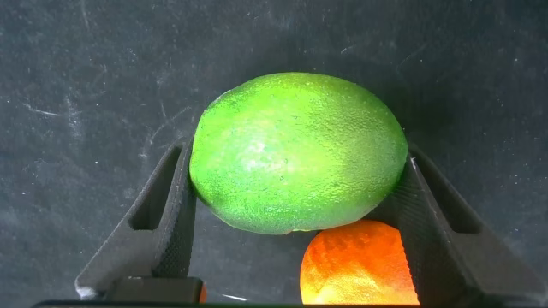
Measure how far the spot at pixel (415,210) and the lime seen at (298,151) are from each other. About 47 millimeters
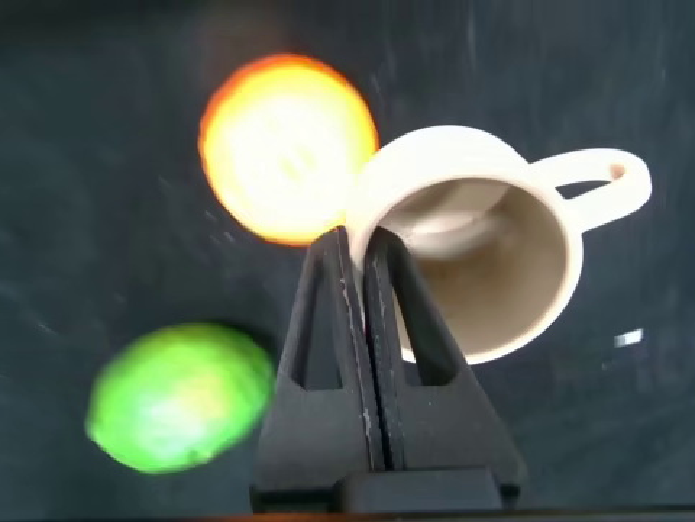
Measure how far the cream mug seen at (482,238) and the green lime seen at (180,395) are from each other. About 134 millimeters
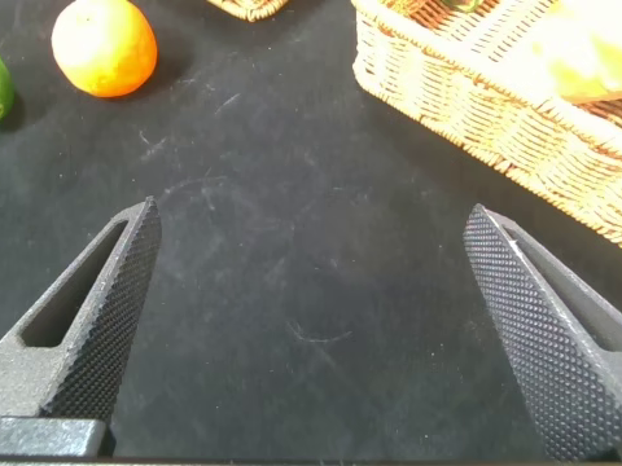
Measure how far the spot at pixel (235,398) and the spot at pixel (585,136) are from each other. About 218 millimeters
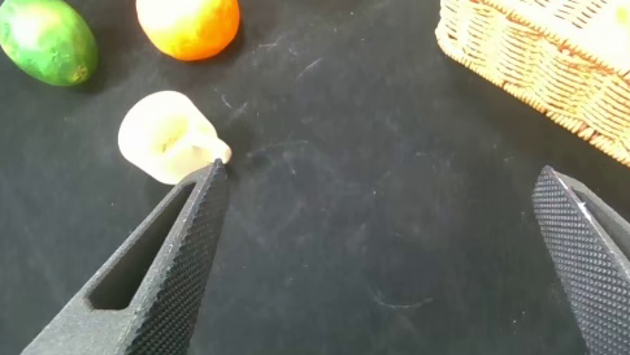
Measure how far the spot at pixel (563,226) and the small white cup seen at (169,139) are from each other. About 241 millimeters
